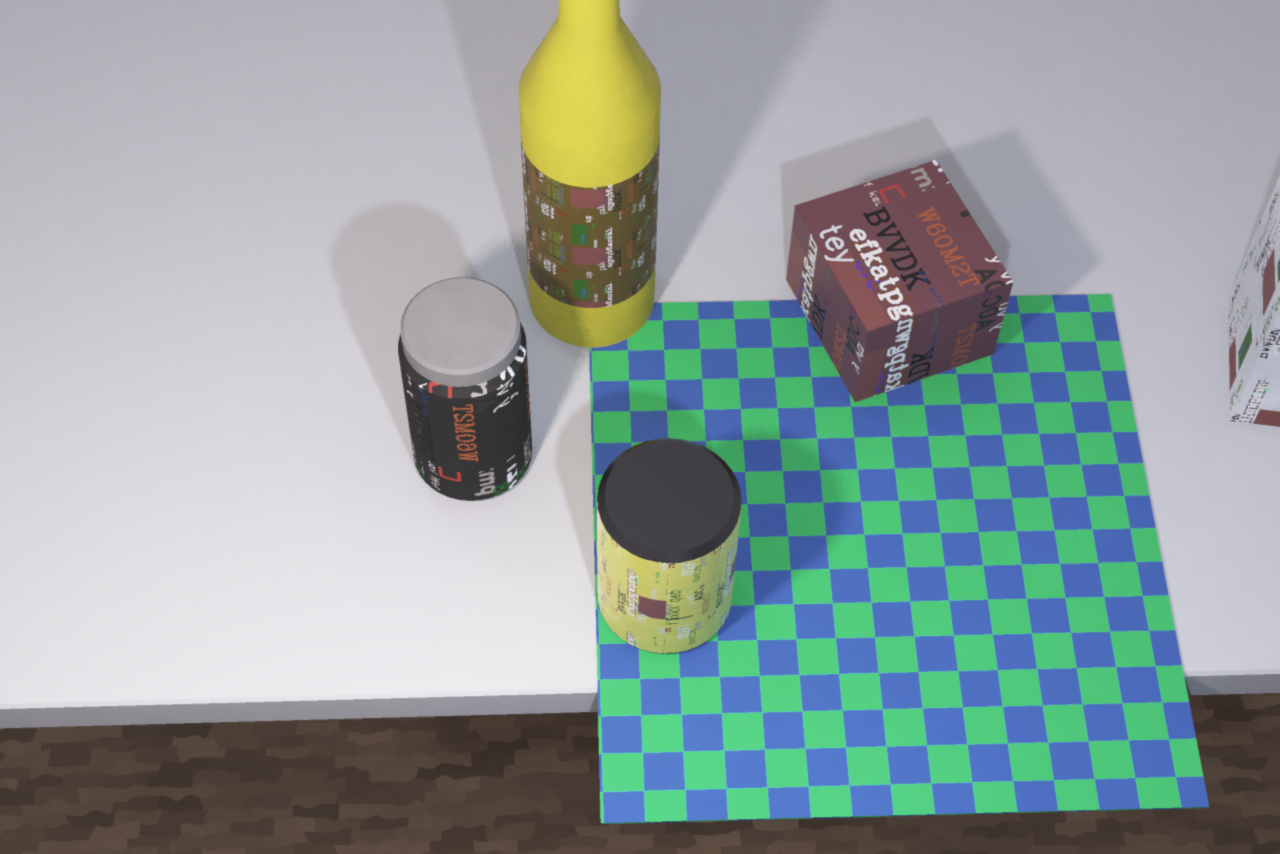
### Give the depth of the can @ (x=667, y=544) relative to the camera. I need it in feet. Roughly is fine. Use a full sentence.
In this image, the depth of the can @ (x=667, y=544) is roughly 3 feet.

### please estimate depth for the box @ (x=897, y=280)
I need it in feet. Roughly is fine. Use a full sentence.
The box @ (x=897, y=280) lies at roughly 4 feet from the camera.

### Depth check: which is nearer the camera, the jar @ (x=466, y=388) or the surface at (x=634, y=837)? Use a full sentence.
In this photo, of the jar @ (x=466, y=388) and the surface at (x=634, y=837), the one closer to the camera is the jar @ (x=466, y=388).

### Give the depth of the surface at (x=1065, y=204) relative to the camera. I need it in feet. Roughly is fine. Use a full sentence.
The camera sees the surface at (x=1065, y=204) at a depth of 4 feet.

